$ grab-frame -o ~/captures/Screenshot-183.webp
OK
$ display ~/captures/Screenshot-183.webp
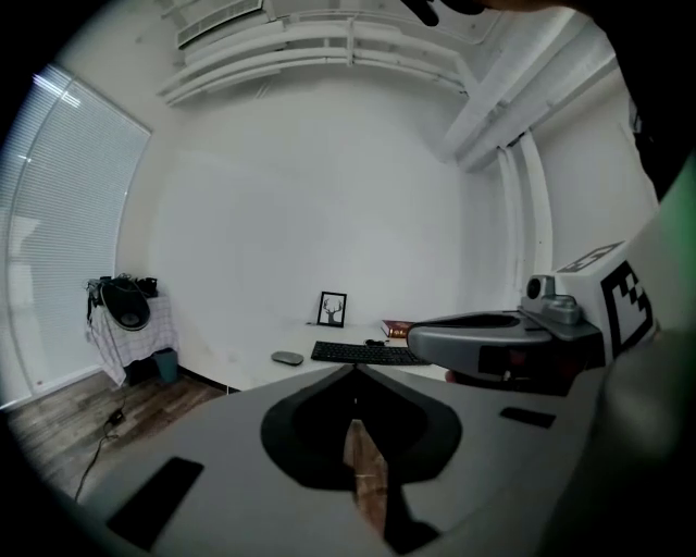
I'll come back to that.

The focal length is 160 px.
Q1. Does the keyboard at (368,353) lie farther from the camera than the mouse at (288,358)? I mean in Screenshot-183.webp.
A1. yes

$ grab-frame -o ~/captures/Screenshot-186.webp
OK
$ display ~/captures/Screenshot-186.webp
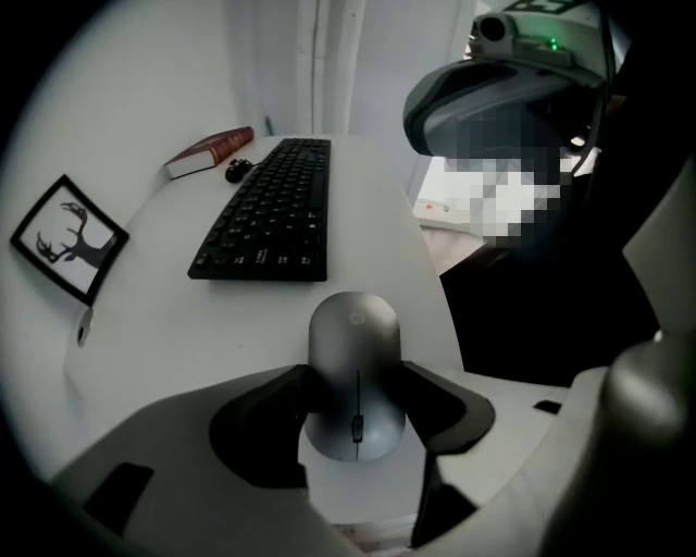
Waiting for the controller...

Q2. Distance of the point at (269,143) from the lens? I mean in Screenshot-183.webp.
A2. 958 millimetres

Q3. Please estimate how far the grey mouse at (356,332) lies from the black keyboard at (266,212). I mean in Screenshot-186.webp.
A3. 150 millimetres

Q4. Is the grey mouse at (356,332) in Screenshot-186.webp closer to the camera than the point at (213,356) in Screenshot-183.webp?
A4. yes

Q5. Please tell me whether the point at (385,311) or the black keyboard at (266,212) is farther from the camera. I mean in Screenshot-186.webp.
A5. the black keyboard at (266,212)

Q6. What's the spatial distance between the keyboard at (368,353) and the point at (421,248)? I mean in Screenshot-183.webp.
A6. 725 millimetres

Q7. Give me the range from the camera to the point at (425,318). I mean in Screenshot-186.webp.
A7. 130 millimetres

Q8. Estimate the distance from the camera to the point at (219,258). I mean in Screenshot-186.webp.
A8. 121 millimetres

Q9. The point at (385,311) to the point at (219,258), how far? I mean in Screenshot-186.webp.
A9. 145 millimetres

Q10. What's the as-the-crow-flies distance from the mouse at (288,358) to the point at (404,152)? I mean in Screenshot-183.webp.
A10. 1366 millimetres

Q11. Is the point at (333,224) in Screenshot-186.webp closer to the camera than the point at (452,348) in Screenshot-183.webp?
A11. no

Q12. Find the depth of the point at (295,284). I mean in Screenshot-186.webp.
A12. 134 millimetres

